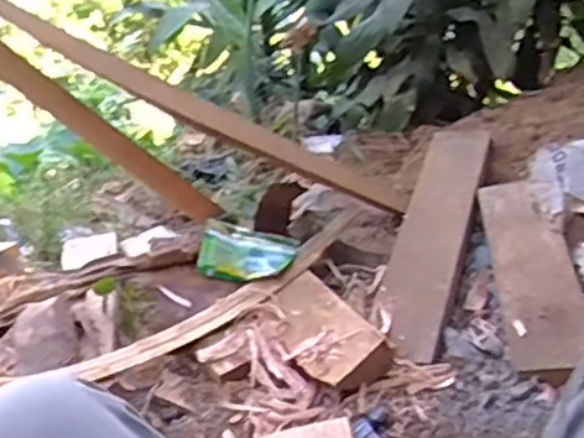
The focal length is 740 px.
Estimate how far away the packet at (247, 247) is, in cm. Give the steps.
Opposite edges: (202, 238), (292, 261)
Physical size: about 17.2 cm
Apparent size = sqrt((292 - 202)^2 + (261 - 238)^2) = 93 px
Distance = focal length * physical size / apparent size = 740 * 17.2 / 93 = 136.9 cm
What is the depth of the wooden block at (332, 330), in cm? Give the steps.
Opposite edges: (277, 294), (376, 380)
Physical size: about 20.8 cm
Apparent size = sqrt((376 - 277)^2 + (380 - 294)^2) = 131 px
Distance = focal length * physical size / apparent size = 740 * 20.8 / 131 = 117.5 cm
